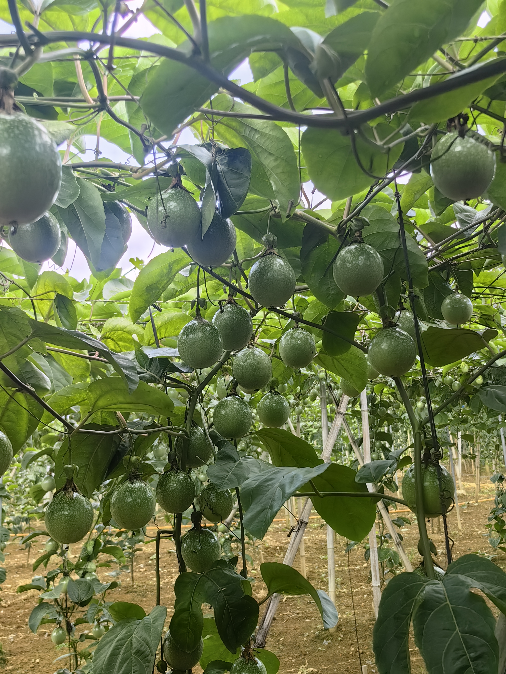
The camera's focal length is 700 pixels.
The distance between the camera and the green passion fruit at (461, 166) comes out to 70 cm.
As for the broad green leaf at (343, 160) and the point at (186, 87), the farther away is the broad green leaf at (343, 160).
The green leaf at (224, 58) appears at a camera distance of 59 cm.
